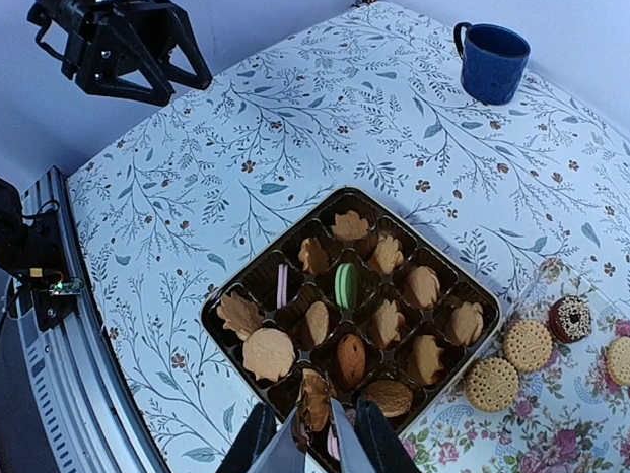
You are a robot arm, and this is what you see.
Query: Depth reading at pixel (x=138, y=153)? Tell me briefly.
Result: 462 mm or so.
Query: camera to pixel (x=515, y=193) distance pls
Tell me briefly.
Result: Somewhere near 340 mm.
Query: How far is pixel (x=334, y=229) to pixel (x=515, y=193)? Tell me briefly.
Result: About 214 mm apart.
